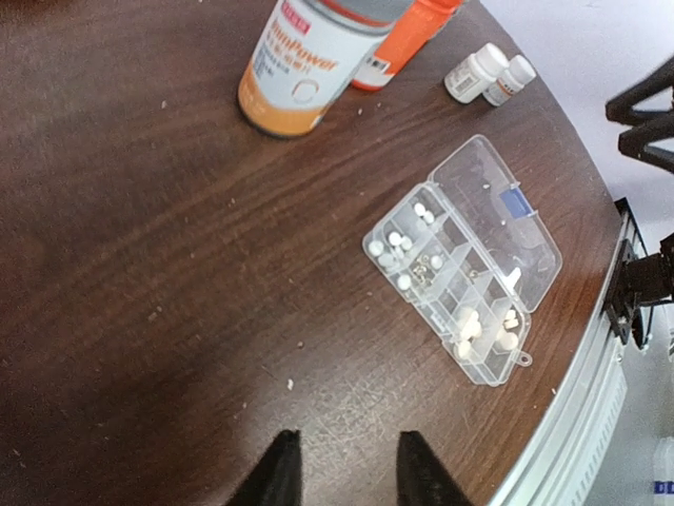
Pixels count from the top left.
Query: What's the depth of pixel (x=210, y=198) in this frame?
Result: That's 16.5 centimeters.
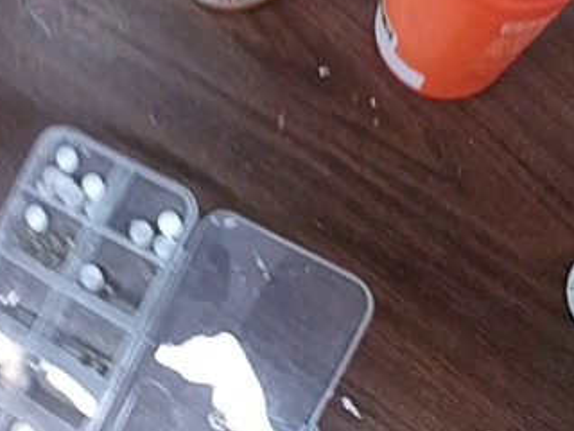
Query: What's the depth of pixel (x=11, y=119) in this frame?
Result: That's 22.7 centimeters.
